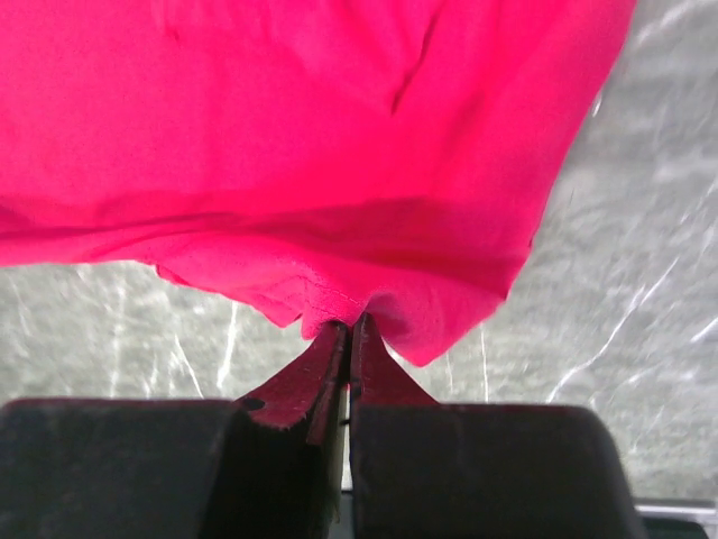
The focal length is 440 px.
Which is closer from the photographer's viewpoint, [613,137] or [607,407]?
[613,137]

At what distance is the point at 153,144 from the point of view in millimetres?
240

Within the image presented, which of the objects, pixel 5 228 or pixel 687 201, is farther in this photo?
pixel 5 228

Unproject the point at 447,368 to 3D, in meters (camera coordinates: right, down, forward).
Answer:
(0.052, 0.067, 0.290)

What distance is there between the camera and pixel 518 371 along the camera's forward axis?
0.931 ft

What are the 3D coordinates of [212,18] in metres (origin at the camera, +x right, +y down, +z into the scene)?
(-0.075, -0.120, 0.211)

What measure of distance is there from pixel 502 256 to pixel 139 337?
25.0 cm

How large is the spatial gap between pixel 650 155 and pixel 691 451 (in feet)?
0.696

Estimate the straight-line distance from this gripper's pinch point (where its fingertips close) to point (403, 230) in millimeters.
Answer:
94

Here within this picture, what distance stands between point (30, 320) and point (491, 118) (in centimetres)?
33.8

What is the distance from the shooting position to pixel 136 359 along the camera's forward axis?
31.9cm

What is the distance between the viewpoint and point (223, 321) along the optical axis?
29.4 cm

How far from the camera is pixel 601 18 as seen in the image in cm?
18.7

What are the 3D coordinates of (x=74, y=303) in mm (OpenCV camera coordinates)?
(-204, 25, 303)

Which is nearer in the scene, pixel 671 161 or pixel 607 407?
pixel 671 161

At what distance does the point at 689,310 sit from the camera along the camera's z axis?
252mm

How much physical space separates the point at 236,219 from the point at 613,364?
245mm

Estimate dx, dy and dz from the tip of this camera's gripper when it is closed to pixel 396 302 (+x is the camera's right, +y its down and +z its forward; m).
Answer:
(0.015, -0.006, 0.001)

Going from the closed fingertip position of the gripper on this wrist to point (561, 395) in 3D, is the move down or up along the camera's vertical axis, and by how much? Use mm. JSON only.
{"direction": "down", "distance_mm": 66}

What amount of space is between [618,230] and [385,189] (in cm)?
12.8

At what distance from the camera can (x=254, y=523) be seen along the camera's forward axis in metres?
0.041

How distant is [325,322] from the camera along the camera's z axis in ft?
0.428

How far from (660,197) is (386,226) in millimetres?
143

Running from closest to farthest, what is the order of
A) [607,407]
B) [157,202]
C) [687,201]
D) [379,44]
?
[379,44]
[687,201]
[157,202]
[607,407]

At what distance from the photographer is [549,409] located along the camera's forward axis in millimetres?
34

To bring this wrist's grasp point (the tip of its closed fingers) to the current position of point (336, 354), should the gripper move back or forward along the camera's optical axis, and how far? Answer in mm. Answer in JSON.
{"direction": "back", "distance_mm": 46}

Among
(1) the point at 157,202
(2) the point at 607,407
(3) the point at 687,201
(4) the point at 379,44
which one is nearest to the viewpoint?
(4) the point at 379,44
